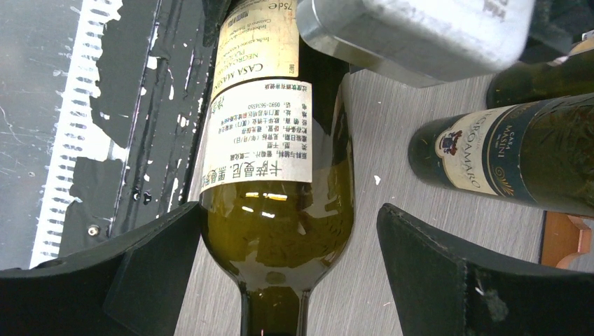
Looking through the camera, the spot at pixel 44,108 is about 29 cm away.
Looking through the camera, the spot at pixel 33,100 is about 28 cm away.
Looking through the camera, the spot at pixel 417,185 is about 34 cm away.
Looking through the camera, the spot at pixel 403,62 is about 6 cm away.
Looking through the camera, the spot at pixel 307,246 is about 12 cm away.
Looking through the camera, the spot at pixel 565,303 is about 5 cm away.
